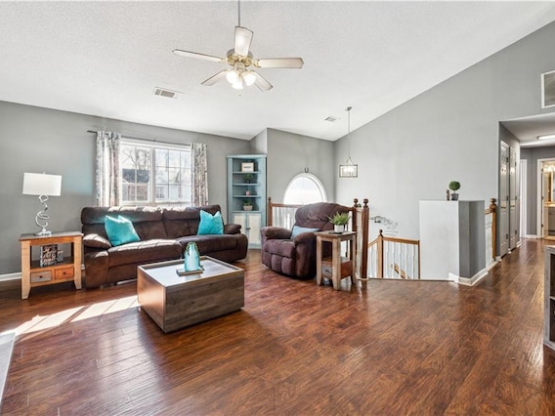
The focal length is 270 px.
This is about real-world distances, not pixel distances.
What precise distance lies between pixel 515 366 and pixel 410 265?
3713 millimetres

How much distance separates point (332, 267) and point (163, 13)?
3.42 meters

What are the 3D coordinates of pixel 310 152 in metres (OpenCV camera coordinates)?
(0.87, -1.47, 7.11)

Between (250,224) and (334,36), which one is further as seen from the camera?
(250,224)

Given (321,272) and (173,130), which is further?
(173,130)

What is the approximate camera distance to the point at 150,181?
5.15 metres

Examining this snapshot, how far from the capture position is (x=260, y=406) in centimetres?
148

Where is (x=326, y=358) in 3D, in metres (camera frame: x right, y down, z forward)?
(0.35, 1.09, 1.92)

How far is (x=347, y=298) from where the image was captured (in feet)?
10.1

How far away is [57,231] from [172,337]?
3.25 metres

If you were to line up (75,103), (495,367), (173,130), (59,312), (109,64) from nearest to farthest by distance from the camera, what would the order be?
(495,367)
(59,312)
(109,64)
(75,103)
(173,130)

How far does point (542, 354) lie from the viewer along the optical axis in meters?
1.99

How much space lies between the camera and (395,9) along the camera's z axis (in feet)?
10.4

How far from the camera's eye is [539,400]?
5.02 ft

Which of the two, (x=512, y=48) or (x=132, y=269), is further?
(x=512, y=48)

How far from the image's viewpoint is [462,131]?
5.20 metres

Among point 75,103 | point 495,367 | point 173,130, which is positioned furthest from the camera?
point 173,130

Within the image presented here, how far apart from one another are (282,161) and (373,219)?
9.01 feet

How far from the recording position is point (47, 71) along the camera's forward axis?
327 centimetres

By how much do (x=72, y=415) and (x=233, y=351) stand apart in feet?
3.20

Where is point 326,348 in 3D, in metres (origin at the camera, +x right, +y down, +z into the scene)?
(0.38, 1.08, 2.06)

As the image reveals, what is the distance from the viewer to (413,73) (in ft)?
15.8

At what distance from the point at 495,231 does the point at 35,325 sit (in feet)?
21.8
